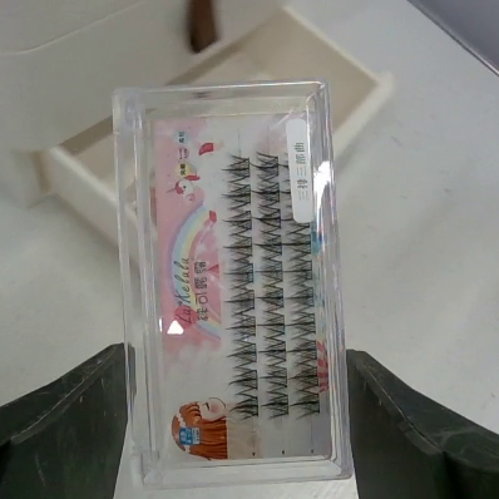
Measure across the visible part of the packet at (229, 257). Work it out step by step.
Physical size: about 10.7 cm
Opposite edges: (220, 85), (243, 482)
Apparent size = sqrt((243 - 220)^2 + (482 - 85)^2) = 398 px
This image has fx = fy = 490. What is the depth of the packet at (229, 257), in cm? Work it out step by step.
Distance = focal length * physical size / apparent size = 490 * 10.7 / 398 = 13.2 cm
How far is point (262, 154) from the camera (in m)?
0.137
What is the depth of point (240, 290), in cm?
13.6
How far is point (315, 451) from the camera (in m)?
0.132
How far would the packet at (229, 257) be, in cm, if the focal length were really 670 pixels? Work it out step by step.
Distance = focal length * physical size / apparent size = 670 * 10.7 / 398 = 18.0 cm
